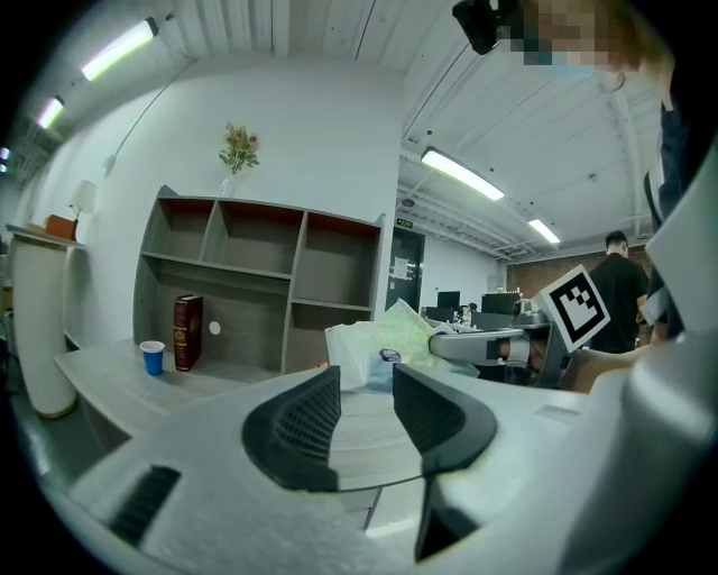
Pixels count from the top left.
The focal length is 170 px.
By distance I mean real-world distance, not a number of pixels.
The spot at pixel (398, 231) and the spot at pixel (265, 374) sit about 354.8 cm from each other.
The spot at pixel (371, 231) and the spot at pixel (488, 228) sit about 364.2 cm from each other.
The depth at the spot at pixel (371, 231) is 59.3 cm.
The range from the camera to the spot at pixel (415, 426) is 7.3 cm.
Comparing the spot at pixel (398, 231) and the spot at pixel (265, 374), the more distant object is the spot at pixel (398, 231).
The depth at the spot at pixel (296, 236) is 59.8 cm.
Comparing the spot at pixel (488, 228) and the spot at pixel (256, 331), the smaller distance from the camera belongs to the spot at pixel (256, 331).
